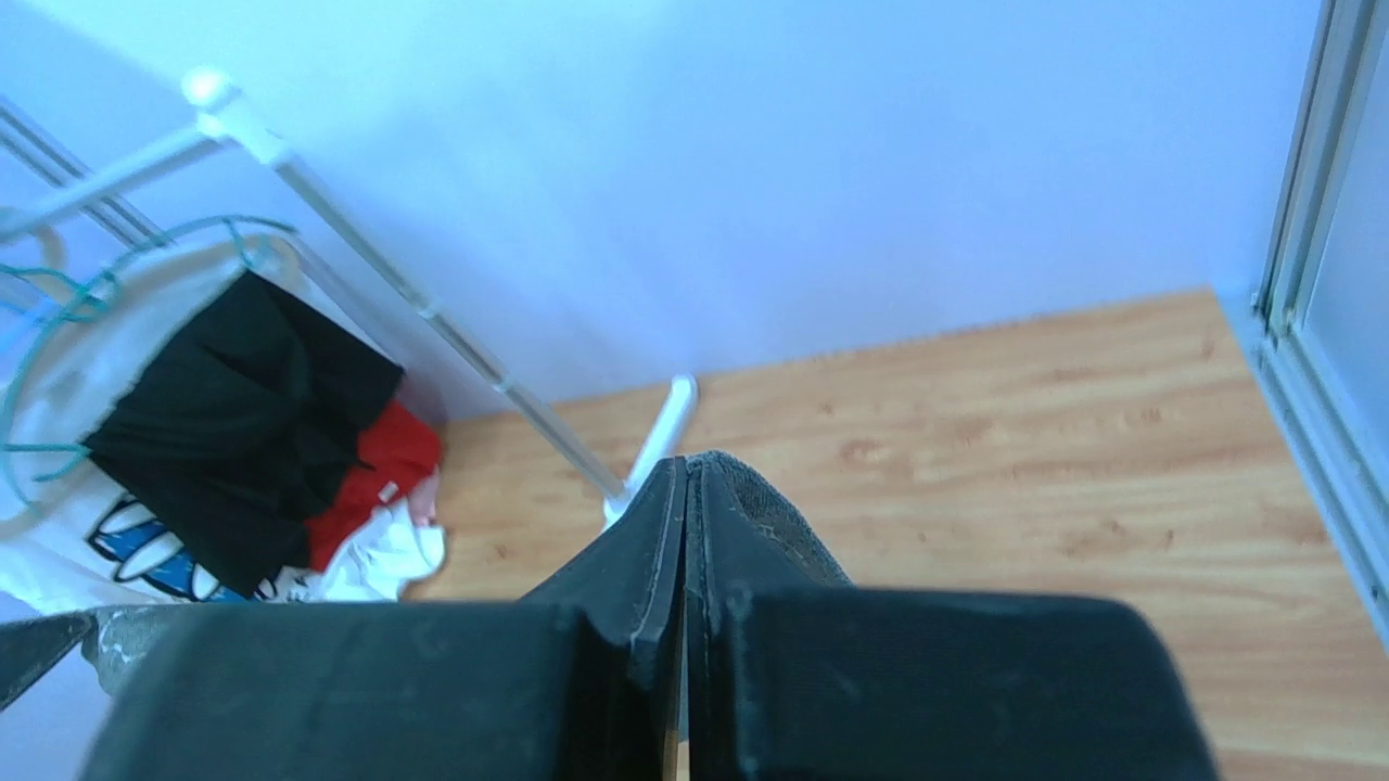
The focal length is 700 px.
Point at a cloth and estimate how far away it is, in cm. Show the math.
Position in the image: (224, 440)
Edge pixels: (170, 531), (342, 328)
Apparent span = sqrt((342 - 170)**2 + (531 - 328)**2) = 266 px
True span ~ 28.6 cm
Distance from the camera = focal length * true span / apparent span = 700 * 28.6 / 266 = 75.3 cm
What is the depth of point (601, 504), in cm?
86.6
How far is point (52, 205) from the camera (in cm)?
68.9
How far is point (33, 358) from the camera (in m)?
0.737
